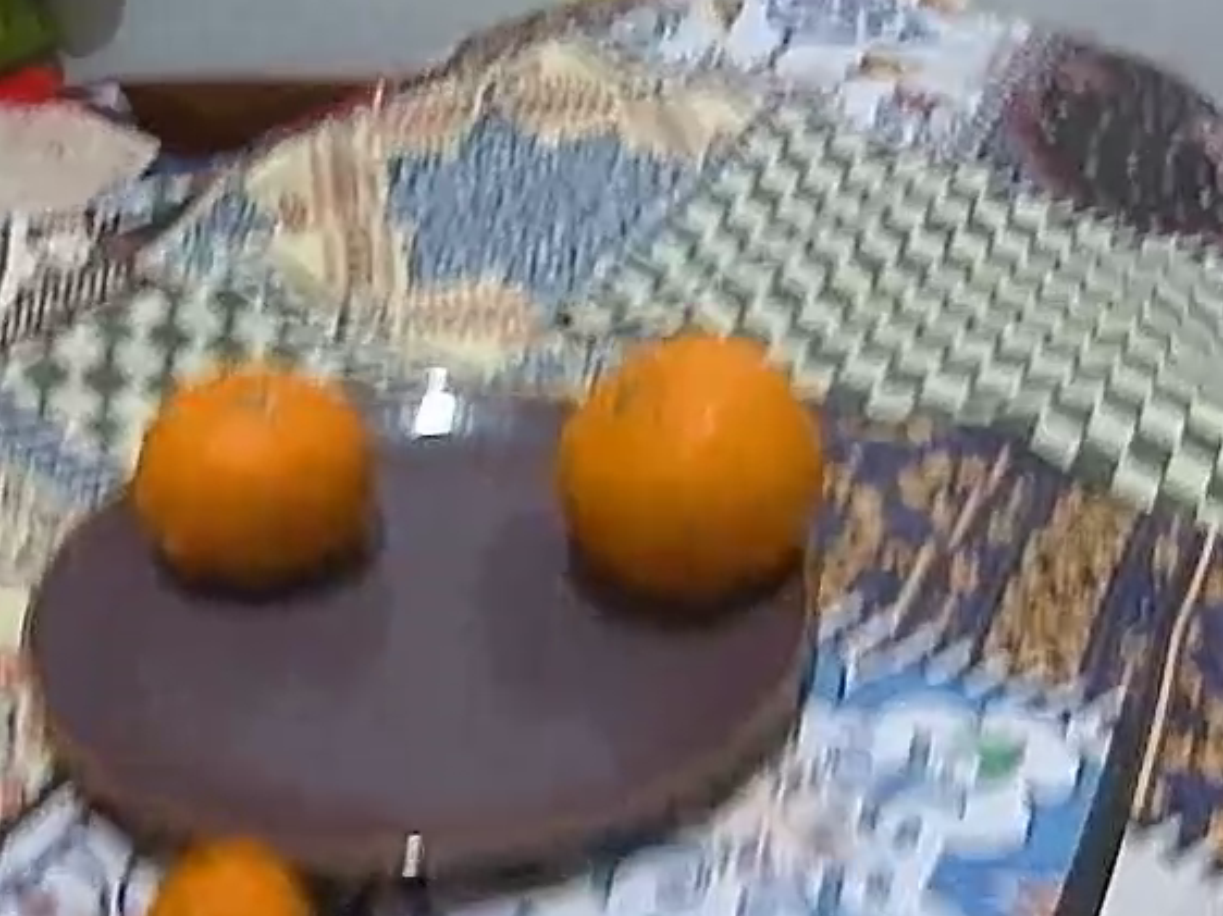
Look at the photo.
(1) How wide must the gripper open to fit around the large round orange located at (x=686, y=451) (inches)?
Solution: 2.6 inches.
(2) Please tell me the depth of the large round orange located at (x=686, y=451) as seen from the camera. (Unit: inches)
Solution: 12.1 inches.
